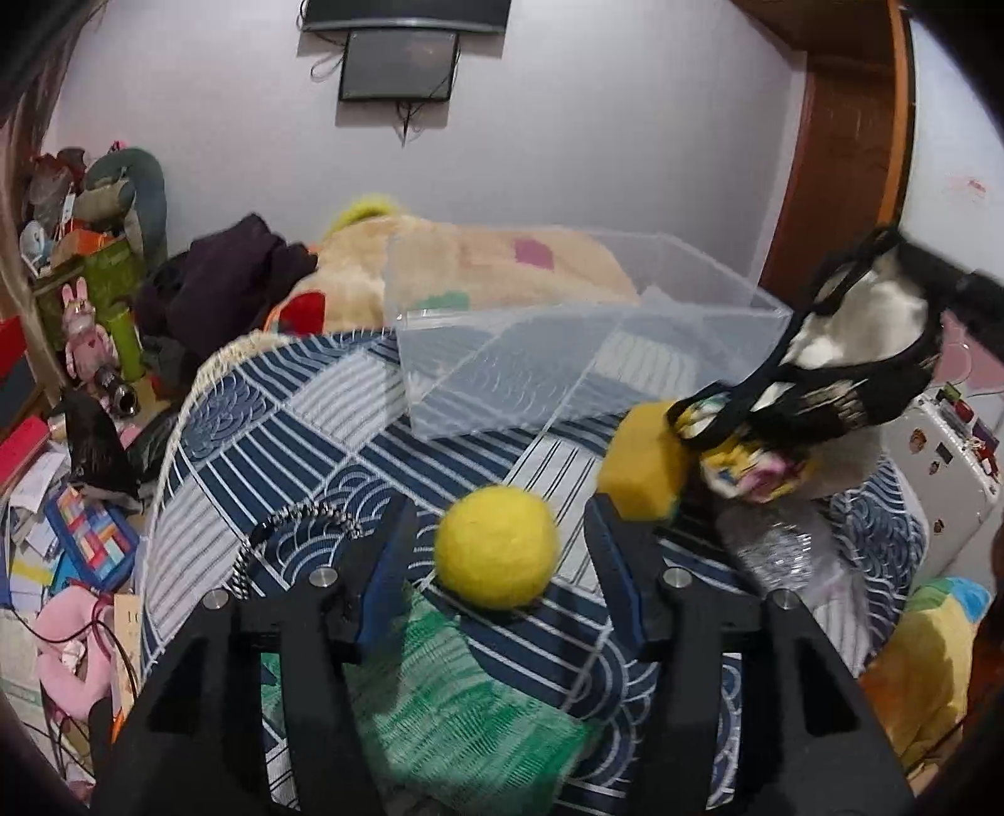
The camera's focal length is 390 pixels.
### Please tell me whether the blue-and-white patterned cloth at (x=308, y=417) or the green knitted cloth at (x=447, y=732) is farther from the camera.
blue-and-white patterned cloth

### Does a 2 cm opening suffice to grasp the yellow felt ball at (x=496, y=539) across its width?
nope

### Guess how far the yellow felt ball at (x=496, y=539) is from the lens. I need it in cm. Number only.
11.7

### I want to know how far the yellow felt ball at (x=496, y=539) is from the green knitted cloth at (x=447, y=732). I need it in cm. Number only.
6.5

